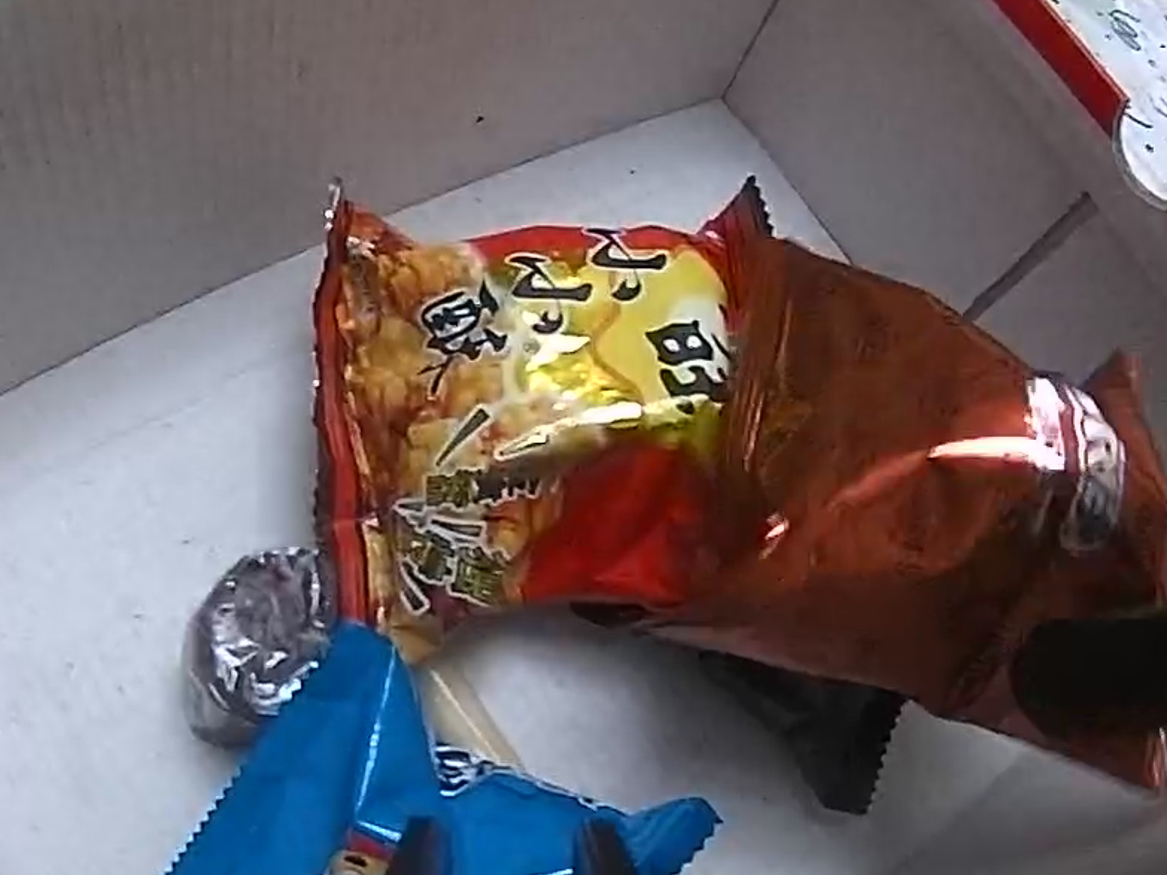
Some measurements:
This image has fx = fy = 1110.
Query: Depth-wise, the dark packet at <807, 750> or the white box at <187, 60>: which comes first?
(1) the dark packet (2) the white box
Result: 2
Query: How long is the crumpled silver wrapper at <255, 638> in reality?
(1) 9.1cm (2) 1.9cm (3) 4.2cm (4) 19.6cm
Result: 3
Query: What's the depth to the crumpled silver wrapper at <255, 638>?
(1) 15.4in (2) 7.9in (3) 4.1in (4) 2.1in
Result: 2
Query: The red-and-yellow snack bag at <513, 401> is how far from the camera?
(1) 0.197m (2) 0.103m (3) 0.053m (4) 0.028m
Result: 1
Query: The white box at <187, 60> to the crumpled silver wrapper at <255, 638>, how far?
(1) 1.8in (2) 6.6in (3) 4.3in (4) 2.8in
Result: 3
